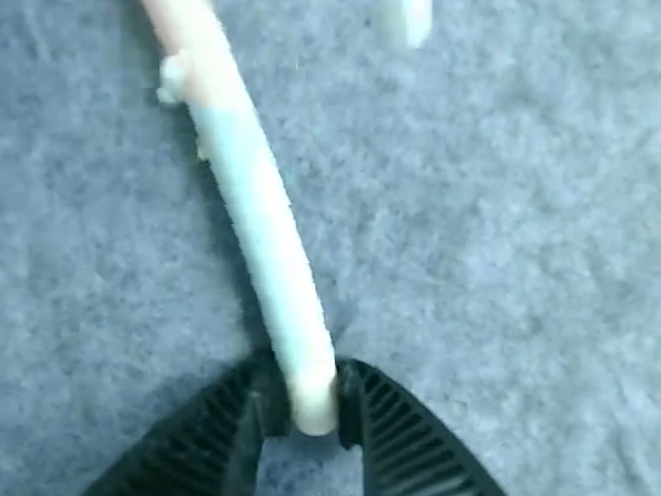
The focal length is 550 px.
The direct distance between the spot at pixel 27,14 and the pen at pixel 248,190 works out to 2.5in.
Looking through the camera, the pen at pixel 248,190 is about 4.5in away.
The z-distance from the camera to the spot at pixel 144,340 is 4.9in.
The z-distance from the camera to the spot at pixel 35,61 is 4.8in.
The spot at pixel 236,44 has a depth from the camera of 5.1in.
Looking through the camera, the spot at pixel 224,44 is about 4.6in away.
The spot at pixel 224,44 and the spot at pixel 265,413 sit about 3.1in from each other.
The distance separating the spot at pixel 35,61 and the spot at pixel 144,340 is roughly 2.6in.
